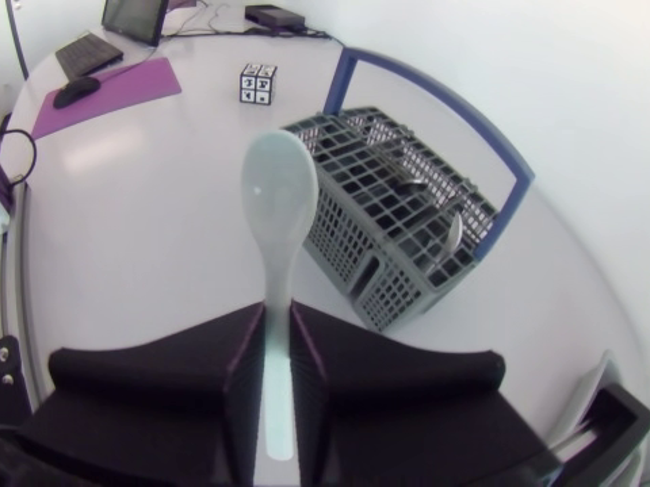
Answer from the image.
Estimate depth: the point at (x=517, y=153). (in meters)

0.191

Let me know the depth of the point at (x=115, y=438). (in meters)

0.031

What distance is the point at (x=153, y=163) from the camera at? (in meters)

0.397

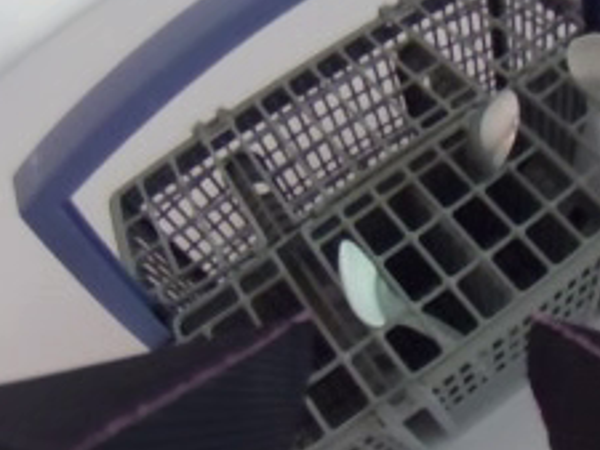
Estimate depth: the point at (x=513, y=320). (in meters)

0.179

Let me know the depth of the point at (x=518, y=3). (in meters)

0.247

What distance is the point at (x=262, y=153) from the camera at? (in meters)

0.260

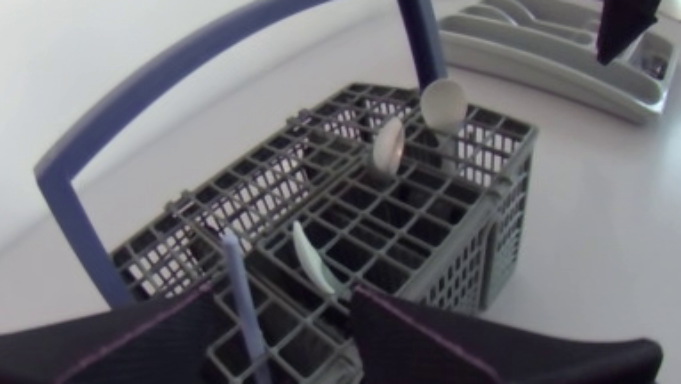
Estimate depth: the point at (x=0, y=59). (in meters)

0.388

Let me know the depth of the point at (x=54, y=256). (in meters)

0.409

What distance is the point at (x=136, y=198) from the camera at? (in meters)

0.468

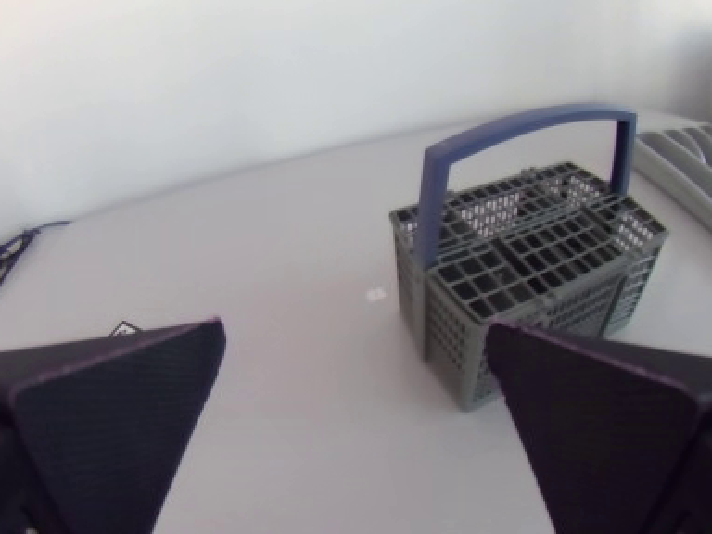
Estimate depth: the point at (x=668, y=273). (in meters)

0.412

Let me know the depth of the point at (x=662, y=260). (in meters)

0.429

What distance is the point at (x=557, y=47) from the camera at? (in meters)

0.739

